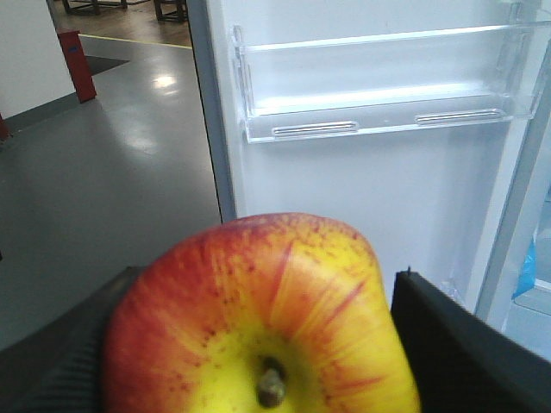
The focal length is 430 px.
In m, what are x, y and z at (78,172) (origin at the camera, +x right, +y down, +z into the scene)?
(-1.107, -0.191, 2.411)

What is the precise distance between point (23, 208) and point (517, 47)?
2.423m

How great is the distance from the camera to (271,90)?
1.471ft

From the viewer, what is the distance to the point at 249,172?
481 millimetres

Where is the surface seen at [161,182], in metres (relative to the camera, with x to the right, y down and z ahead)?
(-0.633, -0.135, 2.374)

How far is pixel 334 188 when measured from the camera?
533mm

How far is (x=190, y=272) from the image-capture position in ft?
0.285

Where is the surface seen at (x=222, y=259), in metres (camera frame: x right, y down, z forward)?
(-0.011, 0.011, 0.086)

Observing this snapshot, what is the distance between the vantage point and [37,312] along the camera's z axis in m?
1.618

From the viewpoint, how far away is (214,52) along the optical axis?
39.1cm

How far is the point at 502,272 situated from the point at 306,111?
39.7cm

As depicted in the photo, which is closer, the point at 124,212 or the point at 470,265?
the point at 470,265

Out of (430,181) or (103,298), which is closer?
(103,298)

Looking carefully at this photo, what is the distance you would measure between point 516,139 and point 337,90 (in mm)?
208

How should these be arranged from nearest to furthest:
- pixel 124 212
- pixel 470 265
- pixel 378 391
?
pixel 378 391 < pixel 470 265 < pixel 124 212

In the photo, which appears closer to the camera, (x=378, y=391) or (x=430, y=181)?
(x=378, y=391)

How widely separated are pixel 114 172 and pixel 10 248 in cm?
65.6

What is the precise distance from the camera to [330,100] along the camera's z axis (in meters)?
0.455

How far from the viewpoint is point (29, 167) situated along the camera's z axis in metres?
2.575

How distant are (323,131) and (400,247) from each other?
0.882 ft

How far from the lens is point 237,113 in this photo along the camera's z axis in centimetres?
42.7

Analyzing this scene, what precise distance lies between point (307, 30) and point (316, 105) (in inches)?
2.96

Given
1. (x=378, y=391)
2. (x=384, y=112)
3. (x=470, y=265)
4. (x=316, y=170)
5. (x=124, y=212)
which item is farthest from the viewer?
(x=124, y=212)
